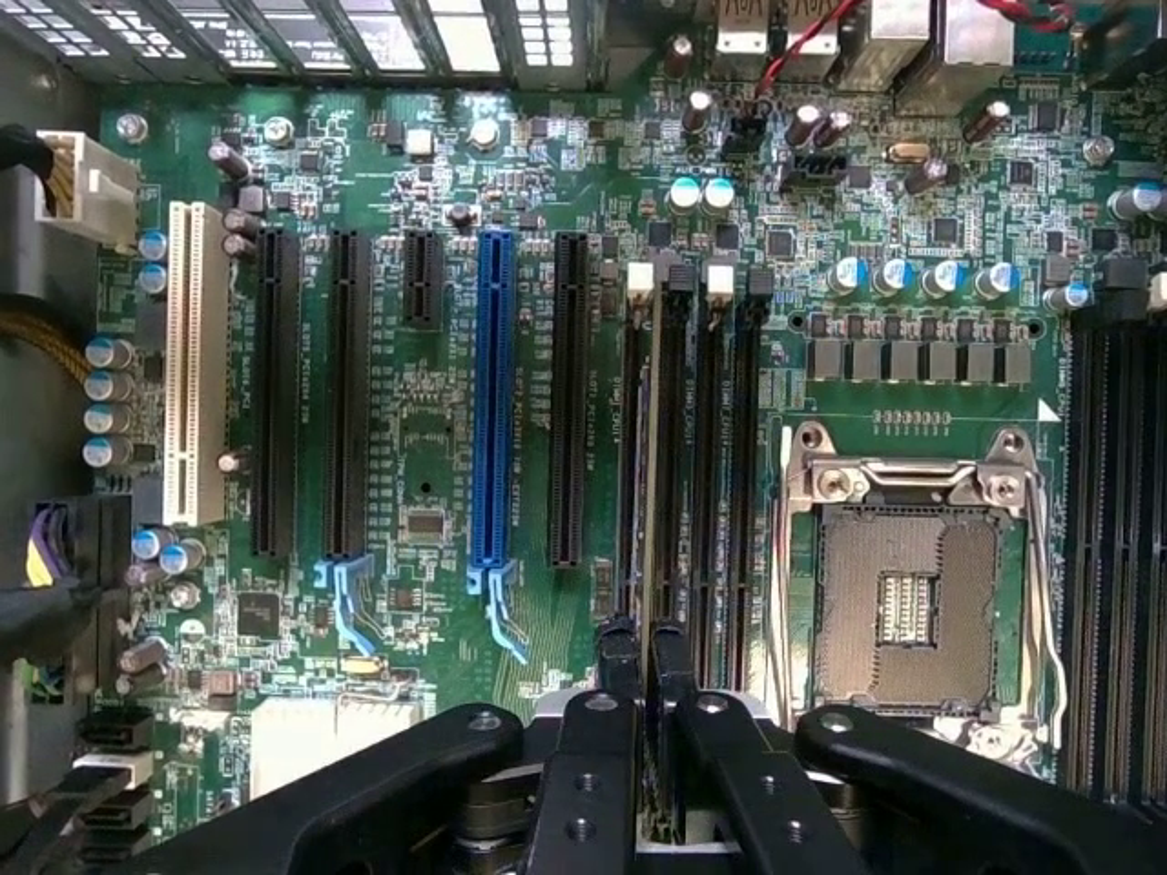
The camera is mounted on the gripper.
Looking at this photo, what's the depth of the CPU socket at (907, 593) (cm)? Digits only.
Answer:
19.9
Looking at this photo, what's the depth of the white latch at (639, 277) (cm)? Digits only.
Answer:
18.4
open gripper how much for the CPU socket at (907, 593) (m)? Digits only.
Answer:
0.049
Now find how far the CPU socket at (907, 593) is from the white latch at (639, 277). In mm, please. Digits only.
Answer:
115
